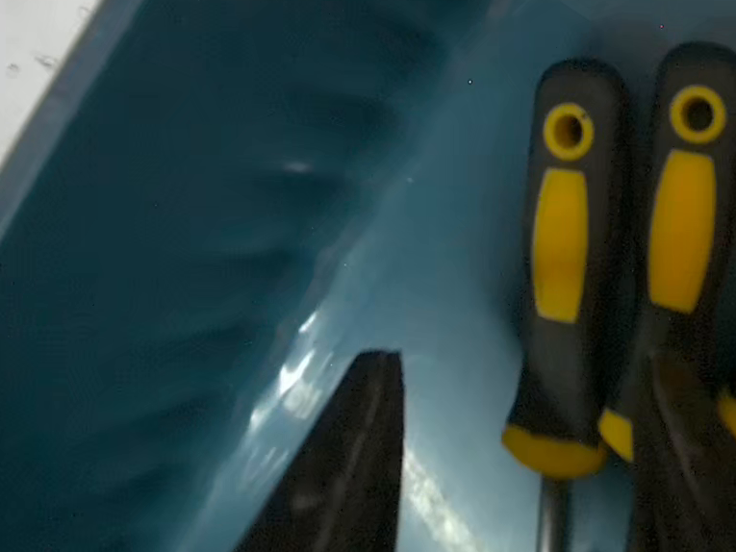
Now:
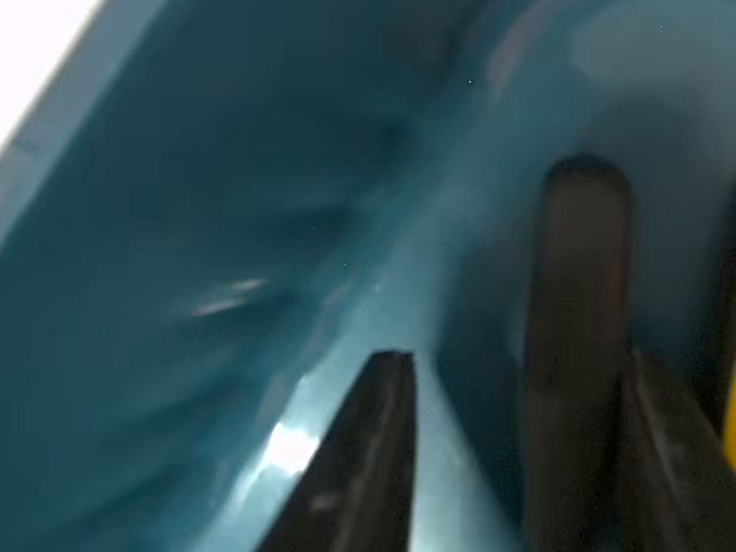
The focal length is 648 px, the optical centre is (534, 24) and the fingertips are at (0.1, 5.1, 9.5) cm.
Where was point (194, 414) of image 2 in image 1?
[255, 280]
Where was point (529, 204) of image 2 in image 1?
[537, 101]
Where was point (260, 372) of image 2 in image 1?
[309, 249]
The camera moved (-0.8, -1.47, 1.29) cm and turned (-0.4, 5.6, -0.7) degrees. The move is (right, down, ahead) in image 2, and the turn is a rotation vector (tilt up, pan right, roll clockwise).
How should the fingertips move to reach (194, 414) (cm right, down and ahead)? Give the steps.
In image 1: (255, 280)
Lens distortion: small
Without the rotation = (255, 280) rotated by (0.4, -5.6, 0.7) degrees = (174, 283)
Parallax in y = 283 − 414 = -131 px
Pixels from centre = 283 − 24 = 259 px
Depth = (focal length × move down − pixels from centre × move ahead) / parallax = (648 × (-1.47) − 259 × 1.29) / (-131) = (-952.56 − 334.11) / (-131) = -1286.67 / (-131) = 9.8 cm
Right of the camera ≈ -5.2 cm
Down from the camera ≈ 5.6 cm
Offset = (right, down, depth) − fingertips = (-5.2, 5.6, 9.8) − (0.1, 5.1, 9.5) = (-5.3, 0.5, 0.3) cm
Would closing now pinch that exact spot? no
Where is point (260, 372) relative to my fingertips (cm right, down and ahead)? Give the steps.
In image 1: (309, 249)
Lens distortion: small
Without the rotation = (309, 249) rotated by (0.4, -5.6, 0.7) degrees = (233, 250)
Parallax in y = 250 − 372 = -122 px
Pixels from centre = 250 − 24 = 226 px
Depth = (focal length × move down − pixels from centre × move ahead) / parallax = (648 × (-1.47) − 226 × 1.29) / (-122) = (-952.56 − 291.54) / (-122) = -1244.1 / (-122) = 10.2 cm
Right of the camera ≈ -4.3 cm
Down from the camera ≈ 5.1 cm
Offset = (right, down, depth) − fingertips = (-4.3, 5.1, 10.2) − (0.1, 5.1, 9.5) = (-4.4, 0.0, 0.7) cm
Would closing now pinch that exact spot? maybe
